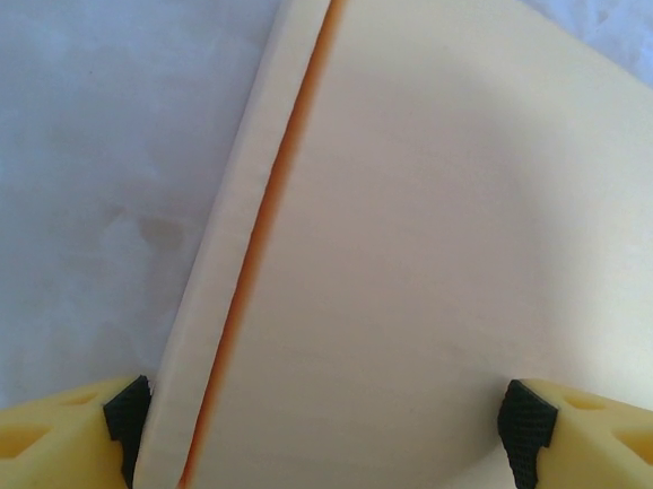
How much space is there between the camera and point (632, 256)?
0.313 ft

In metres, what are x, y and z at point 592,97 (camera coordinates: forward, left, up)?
(0.090, -0.054, 0.030)

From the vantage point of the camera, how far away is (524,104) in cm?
8.7

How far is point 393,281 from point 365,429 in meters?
0.03

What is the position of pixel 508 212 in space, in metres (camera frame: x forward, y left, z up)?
(0.088, -0.036, 0.006)

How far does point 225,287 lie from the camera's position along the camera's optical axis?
76 millimetres

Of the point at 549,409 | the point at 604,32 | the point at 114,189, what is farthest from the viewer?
the point at 604,32

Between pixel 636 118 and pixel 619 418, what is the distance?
0.201 feet

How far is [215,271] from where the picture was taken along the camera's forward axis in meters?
0.07

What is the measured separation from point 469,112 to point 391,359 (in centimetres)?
5.0

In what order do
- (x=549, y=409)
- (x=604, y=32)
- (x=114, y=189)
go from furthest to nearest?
(x=604, y=32)
(x=114, y=189)
(x=549, y=409)

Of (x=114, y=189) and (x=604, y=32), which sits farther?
(x=604, y=32)

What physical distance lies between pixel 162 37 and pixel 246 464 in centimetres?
9.0

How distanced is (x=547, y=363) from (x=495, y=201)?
0.04 metres

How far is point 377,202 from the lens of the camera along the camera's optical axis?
82 millimetres

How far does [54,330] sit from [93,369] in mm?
12

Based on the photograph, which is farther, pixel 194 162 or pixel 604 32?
pixel 604 32

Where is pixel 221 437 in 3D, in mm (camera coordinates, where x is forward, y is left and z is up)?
(77, 18, -33)

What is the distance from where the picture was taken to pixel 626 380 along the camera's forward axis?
99 millimetres

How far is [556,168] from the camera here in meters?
0.09

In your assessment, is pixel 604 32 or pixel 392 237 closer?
pixel 392 237

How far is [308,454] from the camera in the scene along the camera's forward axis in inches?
3.23

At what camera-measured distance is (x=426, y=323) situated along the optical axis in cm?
8.7
